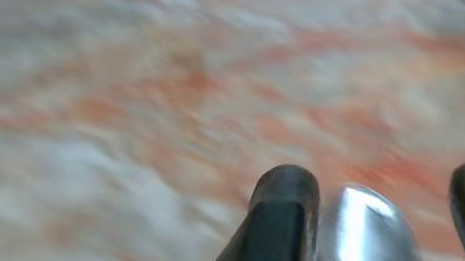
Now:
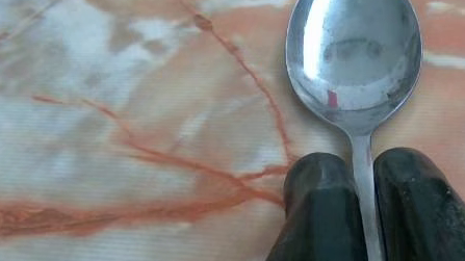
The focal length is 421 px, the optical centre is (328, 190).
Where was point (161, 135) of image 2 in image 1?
out of view
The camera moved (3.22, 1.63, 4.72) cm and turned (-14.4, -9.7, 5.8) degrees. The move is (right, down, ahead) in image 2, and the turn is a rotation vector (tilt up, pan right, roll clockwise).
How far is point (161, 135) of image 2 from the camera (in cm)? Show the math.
Same point in image 1: out of view, so can't triangulate
Estimated depth ≈ 12.7 cm
